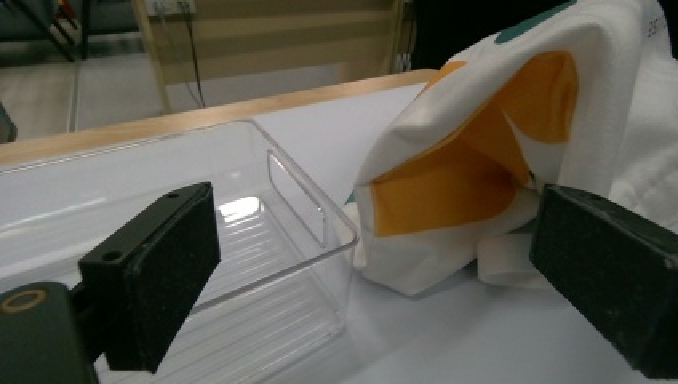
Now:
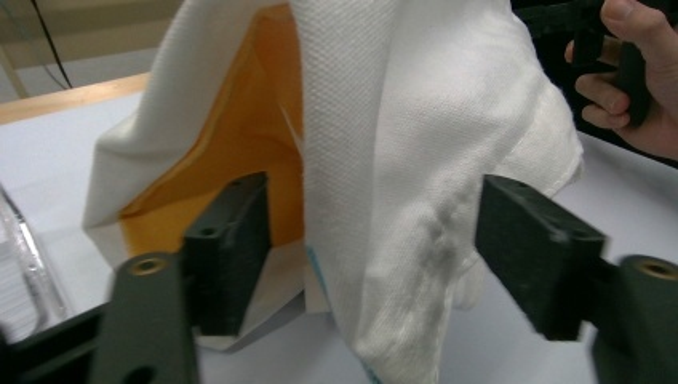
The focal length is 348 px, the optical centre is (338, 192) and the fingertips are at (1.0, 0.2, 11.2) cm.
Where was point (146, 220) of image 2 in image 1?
[383, 187]
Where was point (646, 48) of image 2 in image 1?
out of view
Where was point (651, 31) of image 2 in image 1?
out of view
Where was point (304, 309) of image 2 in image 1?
[475, 275]
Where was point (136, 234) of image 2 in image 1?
[378, 195]
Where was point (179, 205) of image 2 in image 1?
[401, 181]
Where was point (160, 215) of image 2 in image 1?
[390, 186]
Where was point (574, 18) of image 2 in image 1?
out of view
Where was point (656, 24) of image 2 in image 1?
out of view
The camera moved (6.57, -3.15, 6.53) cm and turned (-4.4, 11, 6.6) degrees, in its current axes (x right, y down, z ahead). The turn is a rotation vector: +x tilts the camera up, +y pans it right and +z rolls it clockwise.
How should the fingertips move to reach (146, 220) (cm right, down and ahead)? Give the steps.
Same point in image 1: (383, 187)
Lens distortion: small
Without the rotation = (383, 187) rotated by (4.4, -11, -6.6) degrees = (314, 159)
Disparity in x = 314 - 146 = 168 px
Pixels from centre = 314 - 338 = -24 px
Depth = (focal length * move right - pixels from centre * move ahead) / disparity = (348 * 6.57 - (-24) * 6.53) / 168 = (2286.36 - (-156.72)) / 168 = 2443.08 / 168 = 14.5 cm
Right of the camera = (x - centre x) * depth / focal length = (146 - 338) * 14.5 / 348 = -8.0 cm
Down from the camera = (y - centre y) * depth / focal length = (220 - 192) * 14.5 / 348 = 1.2 cm
Offset = (right, down, depth) - fingertips = (-8.0, 1.2, 14.5) - (1.0, 0.2, 11.2) = (-9.0, 1.0, 3.3) cm
Would closing now pinch that exact spot? no
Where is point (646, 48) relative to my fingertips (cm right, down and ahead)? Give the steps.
Same point in image 1: out of view, so can't triangulate
Depth ~ 23.5 cm
Right of the camera ~ 21.0 cm
Down from the camera ~ -9.8 cm
Offset = (right, down, depth) - fingertips = (21.0, -9.8, 23.5) - (1.0, 0.2, 11.2) = (20.0, -10.0, 12.3) cm
Would closing now pinch that exact spot? no
